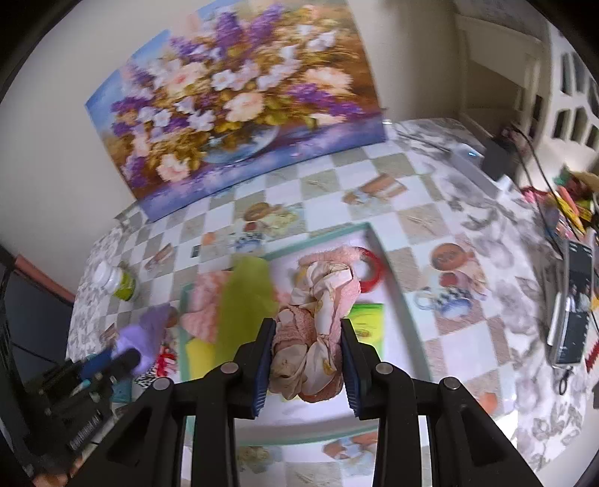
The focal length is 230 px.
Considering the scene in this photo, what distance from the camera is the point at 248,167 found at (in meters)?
0.425

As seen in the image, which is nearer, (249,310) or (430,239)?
(249,310)

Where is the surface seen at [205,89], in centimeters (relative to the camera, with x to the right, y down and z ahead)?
(-17.9, -31.9, 30.4)

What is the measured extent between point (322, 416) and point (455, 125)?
0.595 metres

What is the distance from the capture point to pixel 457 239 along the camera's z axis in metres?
0.261

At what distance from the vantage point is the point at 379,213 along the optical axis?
31.5 cm

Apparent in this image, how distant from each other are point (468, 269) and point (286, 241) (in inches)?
10.18

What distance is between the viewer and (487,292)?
0.218 meters

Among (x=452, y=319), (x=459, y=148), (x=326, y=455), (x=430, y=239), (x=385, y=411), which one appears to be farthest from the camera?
(x=459, y=148)

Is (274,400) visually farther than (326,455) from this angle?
Yes

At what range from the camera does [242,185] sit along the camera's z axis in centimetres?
43.9

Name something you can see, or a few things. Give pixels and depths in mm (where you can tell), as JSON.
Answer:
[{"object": "tray", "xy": [393, 284], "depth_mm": 249}, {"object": "red ring", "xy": [373, 269]}, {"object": "pink cloth", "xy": [204, 304], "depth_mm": 285}, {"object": "yellow-green cloth", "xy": [247, 296], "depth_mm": 238}, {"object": "flower painting", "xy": [240, 108], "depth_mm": 340}]

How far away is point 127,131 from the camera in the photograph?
1.079 ft

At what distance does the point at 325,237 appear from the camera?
0.290 metres

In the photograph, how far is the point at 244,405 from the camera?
66mm

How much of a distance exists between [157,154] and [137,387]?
1.542ft

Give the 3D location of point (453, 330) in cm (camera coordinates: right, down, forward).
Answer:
(17.1, 7.7, 21.5)

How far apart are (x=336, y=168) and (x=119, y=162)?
0.497 meters
